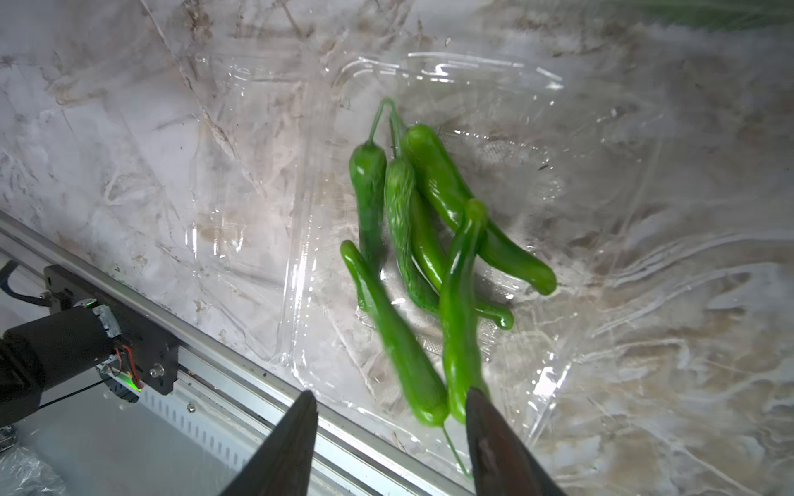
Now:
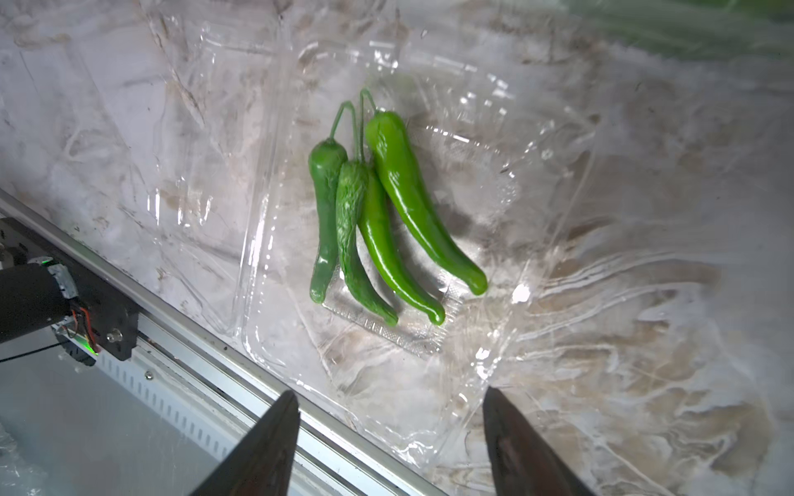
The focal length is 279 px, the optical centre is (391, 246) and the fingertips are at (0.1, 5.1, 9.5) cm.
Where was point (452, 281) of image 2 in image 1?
[497, 285]
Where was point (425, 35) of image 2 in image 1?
[449, 43]
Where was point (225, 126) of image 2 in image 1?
[254, 155]
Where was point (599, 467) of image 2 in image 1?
[679, 474]
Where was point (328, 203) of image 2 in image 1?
[372, 209]
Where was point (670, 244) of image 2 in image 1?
[737, 224]
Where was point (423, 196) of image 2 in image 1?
[467, 198]
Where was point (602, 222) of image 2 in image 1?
[655, 209]
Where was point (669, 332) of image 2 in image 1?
[746, 319]
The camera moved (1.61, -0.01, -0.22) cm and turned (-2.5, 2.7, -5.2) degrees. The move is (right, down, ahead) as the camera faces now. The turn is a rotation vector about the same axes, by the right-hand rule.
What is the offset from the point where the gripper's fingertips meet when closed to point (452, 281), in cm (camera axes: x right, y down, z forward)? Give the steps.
Match in image 1: (497, 285)
Lens distortion: small
Corrected for the turn = (497, 285) rotated by (2.5, -2.7, 5.2) degrees = (478, 281)
Shift in x = 478 - 452 = 26 px
Pixels from centre = 478 - 391 = 87 px
Depth = (focal length * move right - pixels from centre * move ahead) / shift = (279 * 1.61 - 87 * (-0.22)) / 26 = (449.19 - (-19.14)) / 26 = 468.33 / 26 = 18.0 cm
Right of the camera ~ 3.9 cm
Down from the camera ~ 2.1 cm
Offset = (right, down, depth) - fingertips = (3.9, 2.1, 18.0) - (0.1, 5.1, 9.5) = (3.8, -3.0, 8.5) cm
Would the fingertips close on that exact spot? no
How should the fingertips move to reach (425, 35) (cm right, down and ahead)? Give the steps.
Match in image 1: (449, 43)
Lens distortion: small
Corrected for the turn = (449, 43) rotated by (2.5, -2.7, 5.2) degrees = (456, 32)
Shift in x = 456 - 425 = 31 px
Pixels from centre = 456 - 391 = 65 px
Depth = (focal length * move right - pixels from centre * move ahead) / shift = (279 * 1.61 - 65 * (-0.22)) / 31 = (449.19 - (-14.3)) / 31 = 463.49 / 31 = 15.0 cm
Right of the camera ~ 1.8 cm
Down from the camera ~ -10.6 cm
Offset = (right, down, depth) - fingertips = (1.8, -10.6, 15.0) - (0.1, 5.1, 9.5) = (1.7, -15.7, 5.5) cm
Would the fingertips close on that exact spot? no
